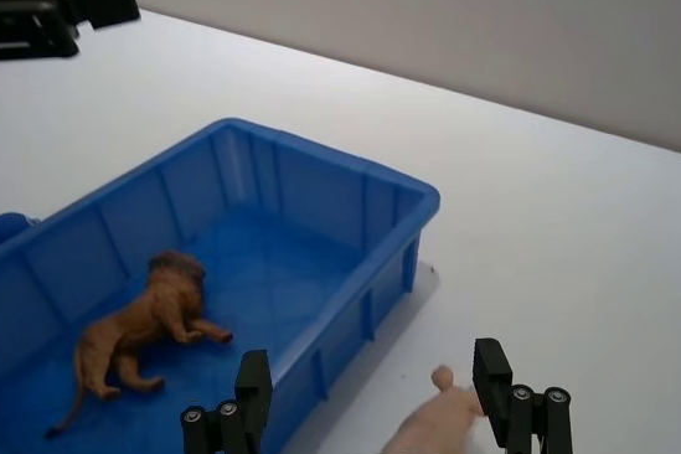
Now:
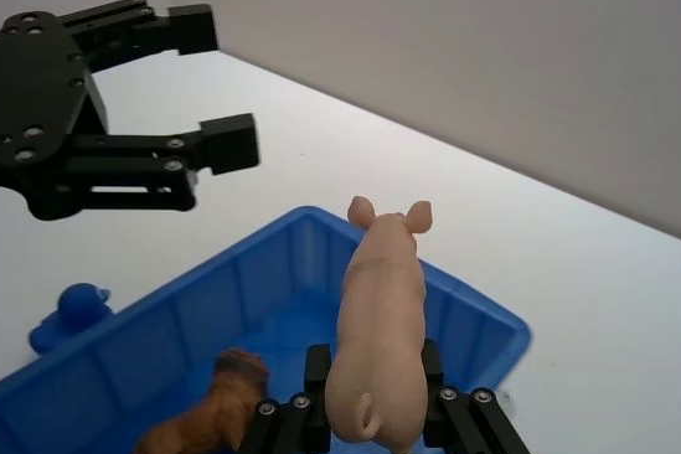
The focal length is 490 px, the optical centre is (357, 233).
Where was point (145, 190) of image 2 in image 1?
[28, 44]
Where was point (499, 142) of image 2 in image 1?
[419, 61]
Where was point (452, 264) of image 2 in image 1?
hidden
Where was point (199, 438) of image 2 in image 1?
[138, 326]
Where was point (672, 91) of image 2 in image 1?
out of view
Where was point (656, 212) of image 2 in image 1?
[567, 106]
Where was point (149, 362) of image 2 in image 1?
[84, 272]
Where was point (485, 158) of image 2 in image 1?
[408, 79]
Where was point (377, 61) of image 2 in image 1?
out of view
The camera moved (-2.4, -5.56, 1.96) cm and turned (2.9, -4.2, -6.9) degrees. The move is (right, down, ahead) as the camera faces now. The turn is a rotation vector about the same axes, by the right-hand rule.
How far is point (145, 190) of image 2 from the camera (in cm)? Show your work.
Match in image 1: (28, 44)
Lens distortion: small
Without the rotation = (28, 44) rotated by (-2.9, 4.2, 6.9) degrees = (105, 46)
Shift in y = 46 - 190 = -144 px
Pixels from centre = 46 - 233 = -187 px
Depth = (focal length * move down - pixels from centre * move ahead) / shift = (490 * (-5.56) - (-187) * 1.96) / (-144) = (-2724.4 - (-366.52)) / (-144) = -2357.88 / (-144) = 16.4 cm
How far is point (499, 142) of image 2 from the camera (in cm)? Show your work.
Match in image 1: (419, 61)
Lens distortion: small
Without the rotation = (419, 61) rotated by (-2.9, 4.2, 6.9) degrees = (473, 97)
Shift in y = 97 - 142 = -45 px
Pixels from centre = 97 - 233 = -136 px
Depth = (focal length * move down - pixels from centre * move ahead) / shift = (490 * (-5.56) - (-136) * 1.96) / (-45) = (-2724.4 - (-266.56)) / (-45) = -2457.84 / (-45) = 54.6 cm
